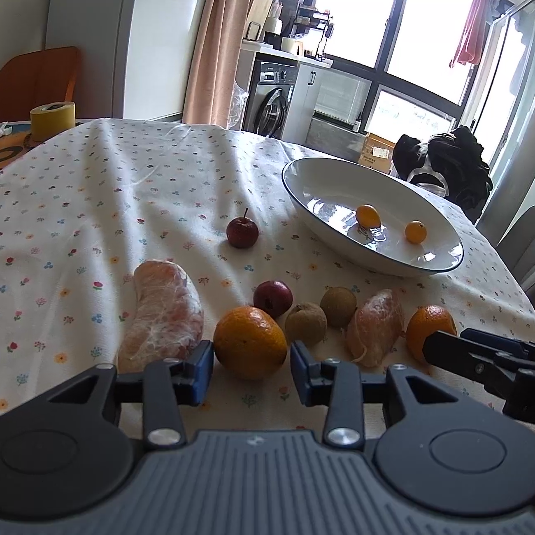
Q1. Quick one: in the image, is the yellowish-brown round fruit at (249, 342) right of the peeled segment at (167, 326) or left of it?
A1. right

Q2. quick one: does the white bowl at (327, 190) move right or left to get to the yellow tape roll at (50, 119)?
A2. left

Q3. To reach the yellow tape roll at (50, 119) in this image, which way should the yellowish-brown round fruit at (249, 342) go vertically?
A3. up

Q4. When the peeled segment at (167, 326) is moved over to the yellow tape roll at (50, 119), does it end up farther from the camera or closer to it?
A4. farther

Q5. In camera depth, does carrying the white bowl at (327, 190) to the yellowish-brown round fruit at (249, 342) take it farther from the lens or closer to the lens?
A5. closer

